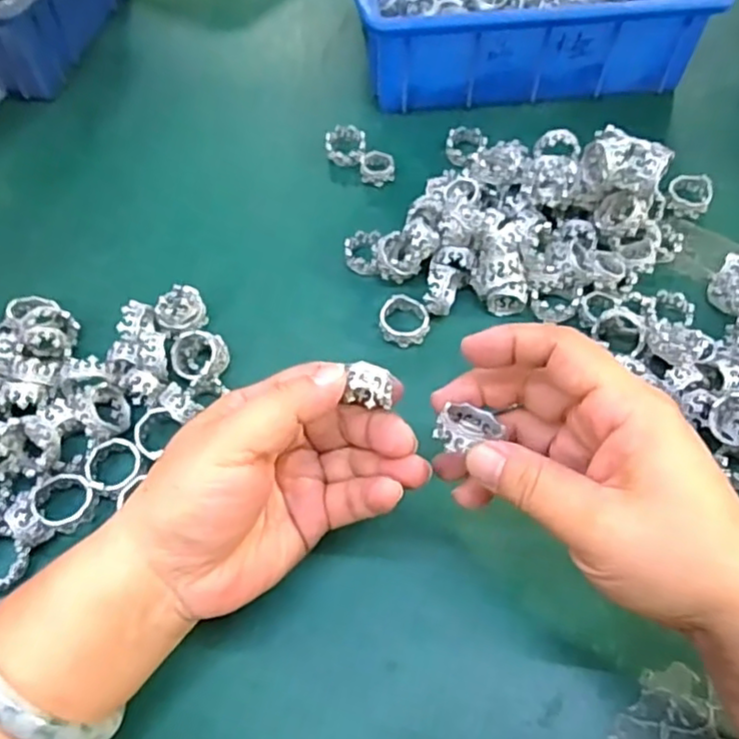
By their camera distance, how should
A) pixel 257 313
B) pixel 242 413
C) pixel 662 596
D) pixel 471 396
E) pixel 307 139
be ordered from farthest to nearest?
pixel 307 139 → pixel 257 313 → pixel 471 396 → pixel 242 413 → pixel 662 596

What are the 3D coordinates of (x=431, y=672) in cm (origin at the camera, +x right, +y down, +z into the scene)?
(2.6, 12.9, 27.5)

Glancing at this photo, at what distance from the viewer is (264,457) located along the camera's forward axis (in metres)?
0.24

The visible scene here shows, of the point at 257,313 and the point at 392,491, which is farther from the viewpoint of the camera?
the point at 257,313

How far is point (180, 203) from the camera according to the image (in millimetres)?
427

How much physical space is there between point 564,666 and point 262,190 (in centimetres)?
33.1

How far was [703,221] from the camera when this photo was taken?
16.31 inches

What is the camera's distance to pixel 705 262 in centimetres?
38.8

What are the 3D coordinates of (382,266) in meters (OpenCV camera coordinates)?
(0.007, -0.059, 0.373)

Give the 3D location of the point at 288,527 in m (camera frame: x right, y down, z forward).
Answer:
(-0.033, 0.064, 0.262)

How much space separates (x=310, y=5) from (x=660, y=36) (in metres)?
0.28

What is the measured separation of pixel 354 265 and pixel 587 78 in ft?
0.75

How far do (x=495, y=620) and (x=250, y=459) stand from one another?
137 mm

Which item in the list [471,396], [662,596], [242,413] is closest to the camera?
[662,596]

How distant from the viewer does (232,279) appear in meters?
0.39

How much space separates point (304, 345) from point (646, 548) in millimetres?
216

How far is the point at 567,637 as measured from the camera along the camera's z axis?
0.28 m

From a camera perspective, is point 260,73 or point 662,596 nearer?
point 662,596

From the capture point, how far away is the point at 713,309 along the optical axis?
371 millimetres

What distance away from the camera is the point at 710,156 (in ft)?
1.45

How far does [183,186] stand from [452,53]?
0.20 m

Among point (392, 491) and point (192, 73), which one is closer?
point (392, 491)

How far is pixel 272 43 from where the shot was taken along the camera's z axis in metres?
0.52
